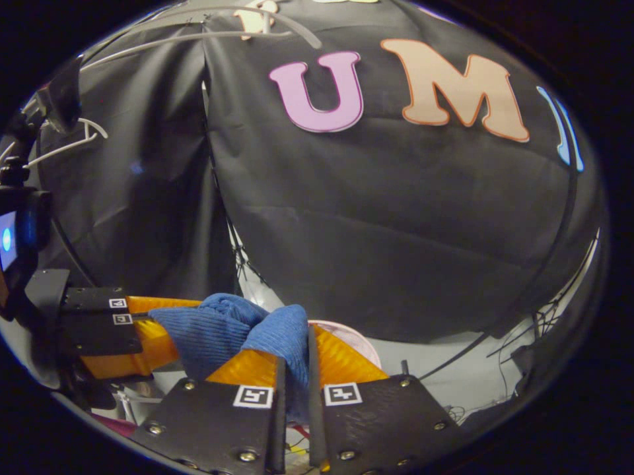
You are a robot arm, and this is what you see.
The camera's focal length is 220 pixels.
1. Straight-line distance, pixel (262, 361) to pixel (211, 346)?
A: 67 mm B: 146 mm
A
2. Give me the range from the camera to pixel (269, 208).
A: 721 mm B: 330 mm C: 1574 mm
A
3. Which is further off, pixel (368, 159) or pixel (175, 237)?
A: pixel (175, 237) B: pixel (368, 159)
A
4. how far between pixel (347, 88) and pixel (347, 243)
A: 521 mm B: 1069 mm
A
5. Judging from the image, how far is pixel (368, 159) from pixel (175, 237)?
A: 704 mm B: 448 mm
A
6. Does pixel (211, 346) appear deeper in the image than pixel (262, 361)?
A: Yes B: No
A
